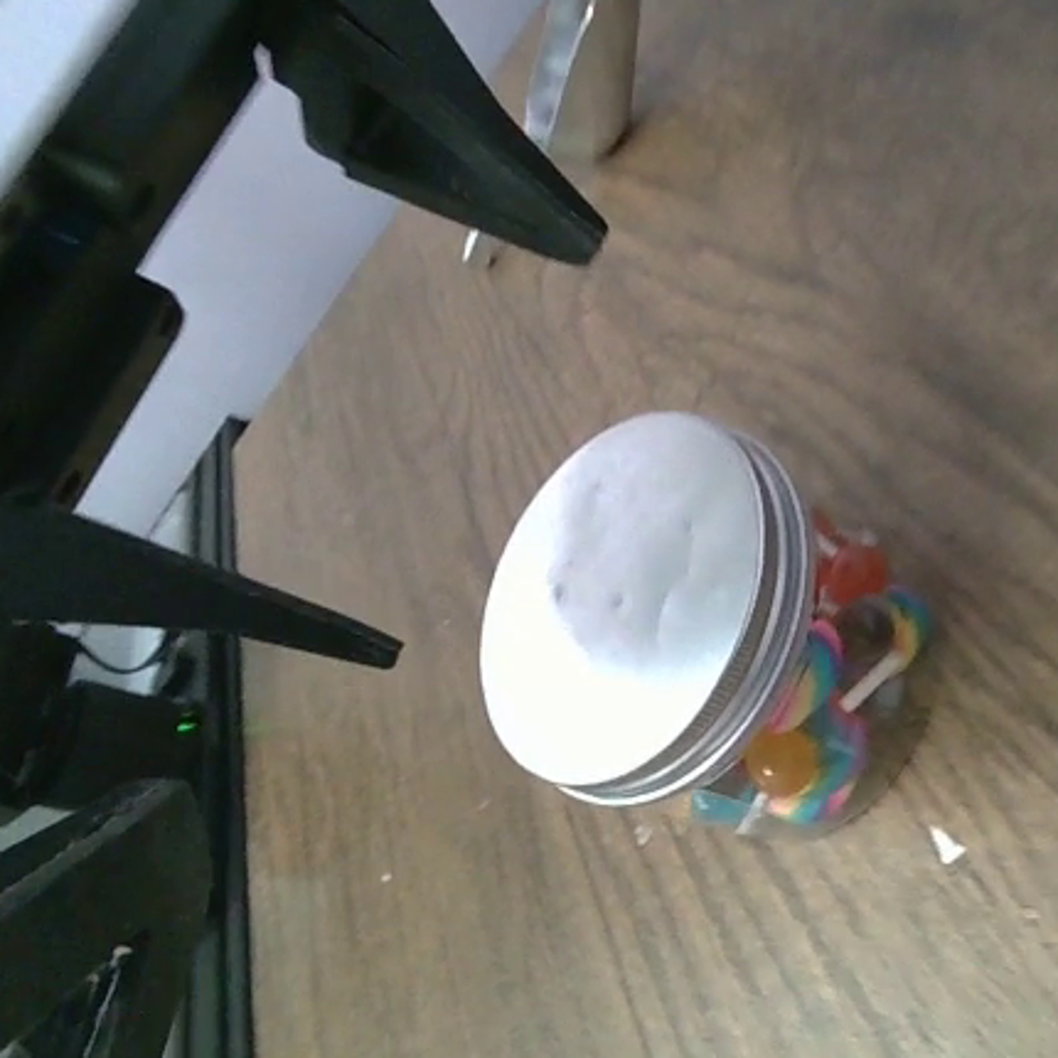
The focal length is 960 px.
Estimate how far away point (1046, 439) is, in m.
0.216
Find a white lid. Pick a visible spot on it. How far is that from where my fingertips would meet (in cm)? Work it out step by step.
Where the fingertips would meet: pixel (643, 836), depth: about 9.5 cm
White lid: pixel (623, 589), depth: about 19.7 cm
Ahead = object depth - fingertip depth = 19.7 - 9.5 = 10.2 cm
Right of the fingertips: about -0.2 cm
Down from the fingertips: about -1.4 cm
Distance = sqrt(ahead^2 + right^2 + down^2) = sqrt(10.2^2 + (-0.2)^2 + (-1.4)^2) = 10.3 cm
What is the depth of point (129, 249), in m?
0.170
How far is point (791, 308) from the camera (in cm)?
29.9
